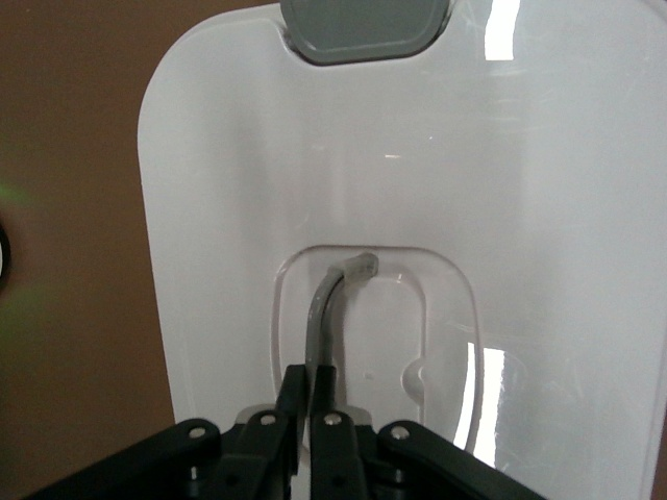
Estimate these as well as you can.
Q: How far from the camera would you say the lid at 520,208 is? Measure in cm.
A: 21.7 cm
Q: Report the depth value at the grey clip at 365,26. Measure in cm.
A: 21.7 cm
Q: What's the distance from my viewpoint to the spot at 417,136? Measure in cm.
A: 22.4 cm
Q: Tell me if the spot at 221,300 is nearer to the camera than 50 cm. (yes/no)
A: yes
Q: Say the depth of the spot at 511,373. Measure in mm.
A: 231 mm
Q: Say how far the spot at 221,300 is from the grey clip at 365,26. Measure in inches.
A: 7.5 in
